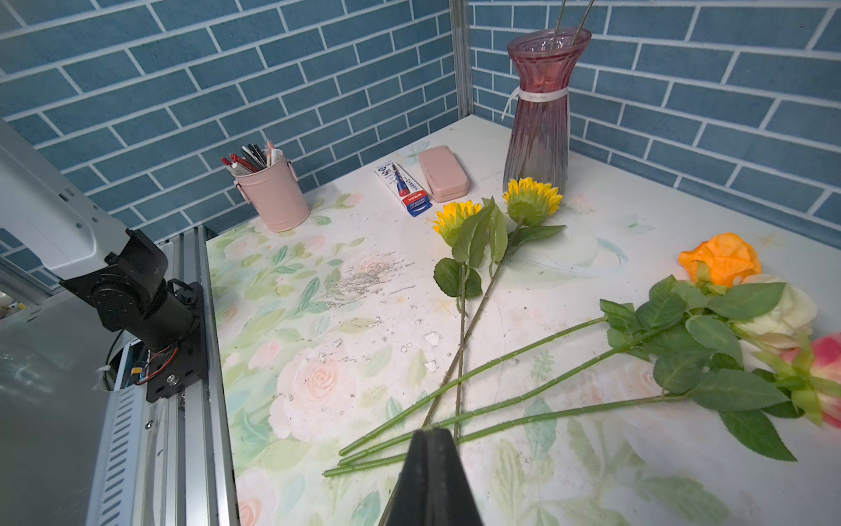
How far must the jaws travel forward to reach the level of the green stem near (483, 367)? Round it. Answer: 18 centimeters
How far must you still advance to be level with the orange rose? Round it. Answer: 23 centimeters
So is the orange rose left of the fingers, or right of them? Answer: right
